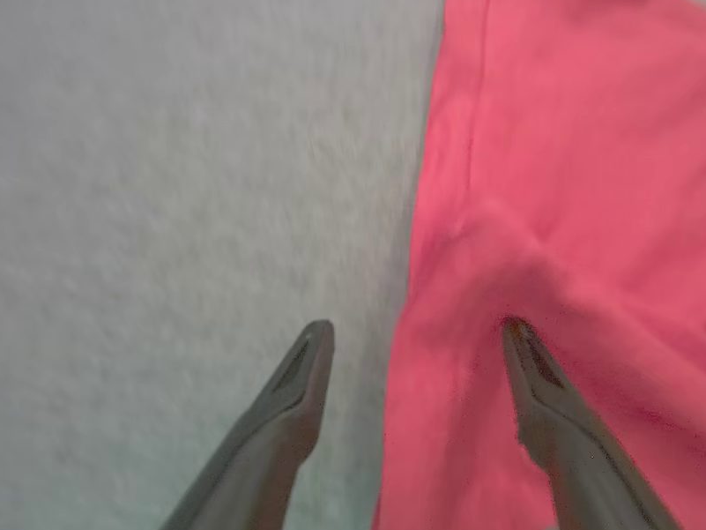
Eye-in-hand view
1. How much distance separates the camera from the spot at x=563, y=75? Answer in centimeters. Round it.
18 cm
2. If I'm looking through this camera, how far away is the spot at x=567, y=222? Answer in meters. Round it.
0.16 m
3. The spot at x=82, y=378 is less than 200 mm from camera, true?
Yes
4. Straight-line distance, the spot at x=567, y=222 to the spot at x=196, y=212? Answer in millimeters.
129 mm
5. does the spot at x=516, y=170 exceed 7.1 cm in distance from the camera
Yes
